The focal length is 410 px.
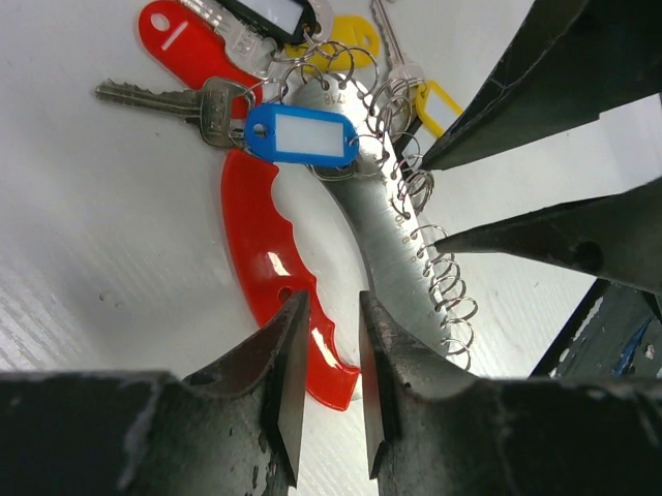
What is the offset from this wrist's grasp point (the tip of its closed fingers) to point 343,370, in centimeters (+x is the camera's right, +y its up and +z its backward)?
(0.5, -3.5, -2.7)

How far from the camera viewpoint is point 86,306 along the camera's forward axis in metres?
0.128

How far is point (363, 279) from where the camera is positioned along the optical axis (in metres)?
0.186

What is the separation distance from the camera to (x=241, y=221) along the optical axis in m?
0.152

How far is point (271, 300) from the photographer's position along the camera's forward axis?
15.8cm

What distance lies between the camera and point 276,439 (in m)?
0.071

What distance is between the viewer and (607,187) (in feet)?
0.993

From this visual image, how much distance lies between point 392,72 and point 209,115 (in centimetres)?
9.4

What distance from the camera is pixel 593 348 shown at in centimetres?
29.1

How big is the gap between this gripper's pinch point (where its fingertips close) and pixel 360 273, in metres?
0.038

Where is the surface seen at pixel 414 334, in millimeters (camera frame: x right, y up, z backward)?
(38, -43, -201)

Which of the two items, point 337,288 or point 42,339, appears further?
point 337,288

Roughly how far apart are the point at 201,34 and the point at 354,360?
0.145 metres

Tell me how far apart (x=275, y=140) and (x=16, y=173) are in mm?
82

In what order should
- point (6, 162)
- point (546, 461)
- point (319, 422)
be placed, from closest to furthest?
point (546, 461), point (6, 162), point (319, 422)

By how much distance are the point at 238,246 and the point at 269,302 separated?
0.025m

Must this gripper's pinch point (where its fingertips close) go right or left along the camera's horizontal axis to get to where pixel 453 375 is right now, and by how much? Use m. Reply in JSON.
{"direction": "right", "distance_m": 0.024}

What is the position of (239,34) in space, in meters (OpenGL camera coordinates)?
(-0.037, 0.081, -0.152)

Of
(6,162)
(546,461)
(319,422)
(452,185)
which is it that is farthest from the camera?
(452,185)

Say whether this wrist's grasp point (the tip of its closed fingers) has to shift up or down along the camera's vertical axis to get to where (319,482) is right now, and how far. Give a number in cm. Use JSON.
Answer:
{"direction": "down", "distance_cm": 8.3}

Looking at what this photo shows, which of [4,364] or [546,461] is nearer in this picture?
[546,461]

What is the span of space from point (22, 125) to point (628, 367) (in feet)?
1.303

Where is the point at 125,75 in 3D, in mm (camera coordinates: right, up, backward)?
(-71, 57, -133)

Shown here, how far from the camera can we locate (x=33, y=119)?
4.74 inches

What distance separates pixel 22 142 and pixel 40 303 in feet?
0.160

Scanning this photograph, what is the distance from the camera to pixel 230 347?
15.3 centimetres

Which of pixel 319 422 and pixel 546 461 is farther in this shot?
pixel 319 422
